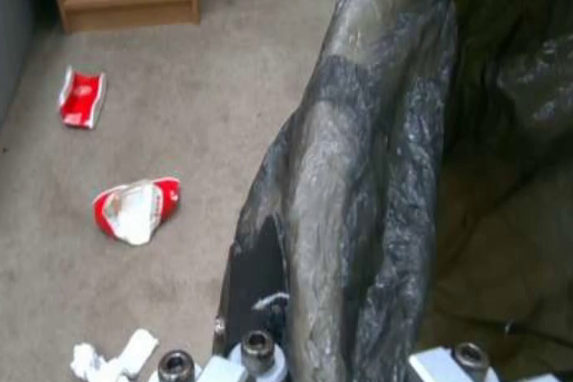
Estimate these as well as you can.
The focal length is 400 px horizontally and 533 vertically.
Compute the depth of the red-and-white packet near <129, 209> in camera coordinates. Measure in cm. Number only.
71.3
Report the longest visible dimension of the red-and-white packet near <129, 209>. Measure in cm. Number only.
14.6
